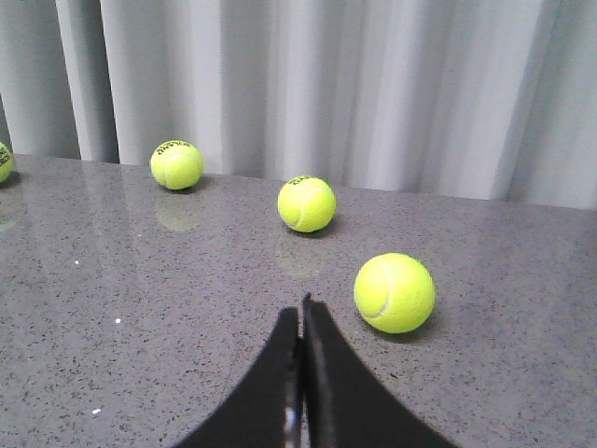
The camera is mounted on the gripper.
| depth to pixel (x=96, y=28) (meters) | 0.647 |
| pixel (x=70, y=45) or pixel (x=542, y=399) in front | pixel (x=542, y=399) |
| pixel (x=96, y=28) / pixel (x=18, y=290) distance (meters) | 0.398 |
